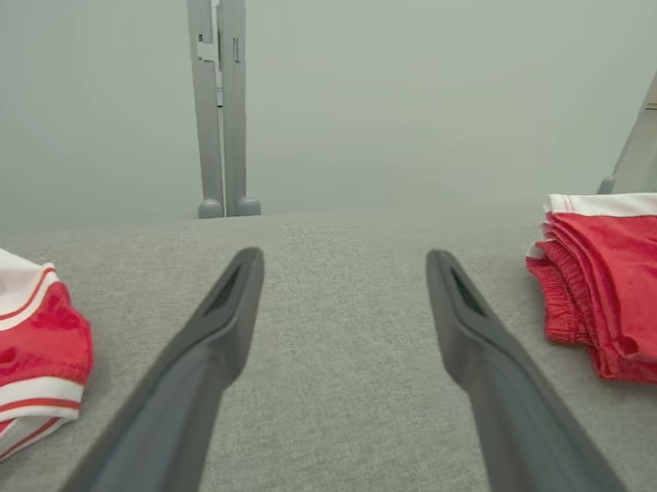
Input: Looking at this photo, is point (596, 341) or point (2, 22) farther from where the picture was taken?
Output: It would be point (2, 22).
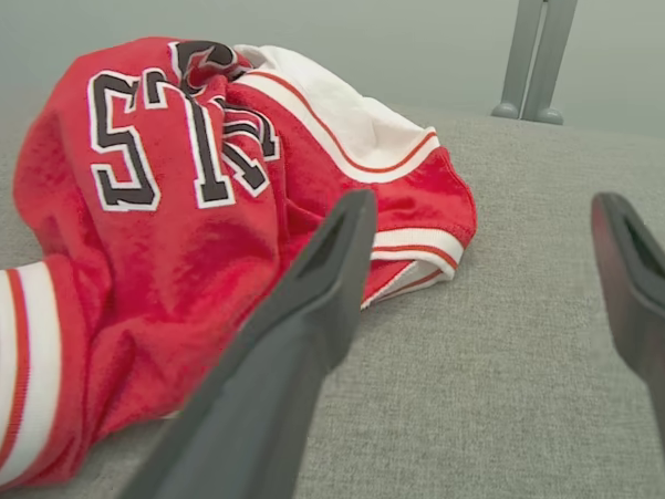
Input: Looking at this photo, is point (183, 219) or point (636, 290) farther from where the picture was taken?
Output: It would be point (183, 219).
